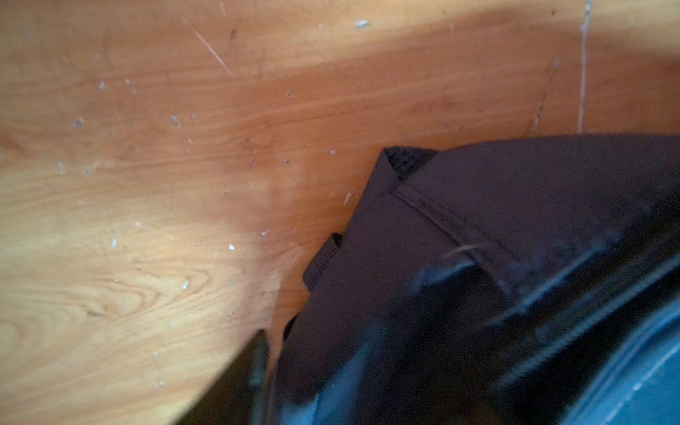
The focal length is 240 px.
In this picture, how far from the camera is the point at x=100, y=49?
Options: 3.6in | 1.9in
3.6in
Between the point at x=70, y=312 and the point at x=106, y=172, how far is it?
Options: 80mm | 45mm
80mm
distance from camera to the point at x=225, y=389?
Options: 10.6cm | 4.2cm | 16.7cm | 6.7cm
6.7cm
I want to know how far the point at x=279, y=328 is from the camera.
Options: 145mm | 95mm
145mm
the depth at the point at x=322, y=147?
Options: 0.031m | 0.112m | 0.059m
0.112m
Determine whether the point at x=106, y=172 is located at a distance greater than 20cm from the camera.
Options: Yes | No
No
